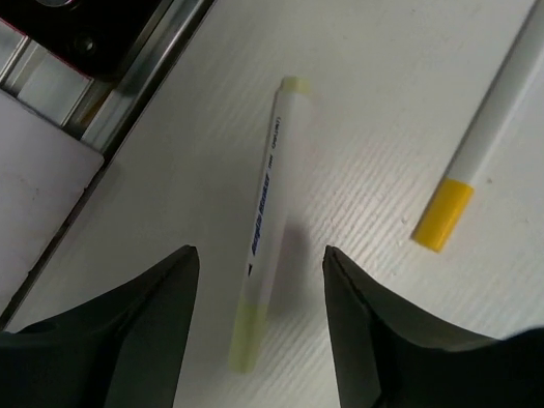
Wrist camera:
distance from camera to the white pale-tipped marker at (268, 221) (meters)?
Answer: 0.17 meters.
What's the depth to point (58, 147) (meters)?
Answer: 0.16 meters.
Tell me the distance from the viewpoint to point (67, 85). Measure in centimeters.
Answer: 16 centimeters.
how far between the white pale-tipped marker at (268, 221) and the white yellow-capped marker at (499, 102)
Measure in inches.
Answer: 4 inches.
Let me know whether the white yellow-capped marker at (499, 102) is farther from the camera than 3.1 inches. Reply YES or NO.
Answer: YES.
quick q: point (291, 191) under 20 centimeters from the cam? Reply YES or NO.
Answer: YES.
